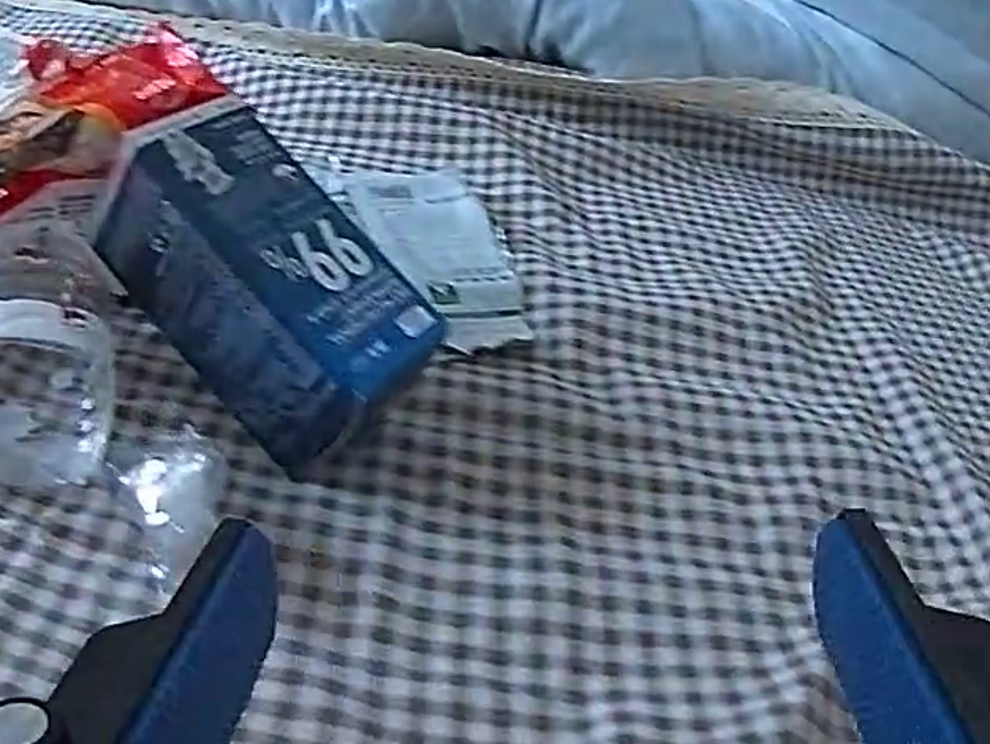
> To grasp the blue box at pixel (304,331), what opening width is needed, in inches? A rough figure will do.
About 3 inches
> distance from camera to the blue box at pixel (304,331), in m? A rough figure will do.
About 0.32 meters
